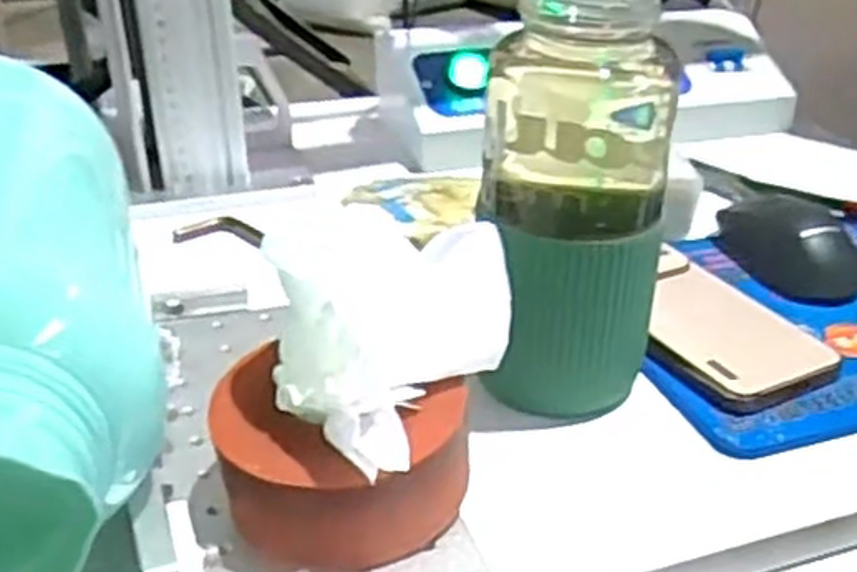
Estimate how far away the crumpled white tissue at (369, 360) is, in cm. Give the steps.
Edge pixels: (374, 207), (374, 482)
Actual size ≈ 10.8 cm
Size in pixels = 482 − 207 = 275 px
Focal length ≈ 1040 px
Distance from the camera = focal length × actual size / size in pixels = 1040 × 10.8 / 275 = 40.8 cm
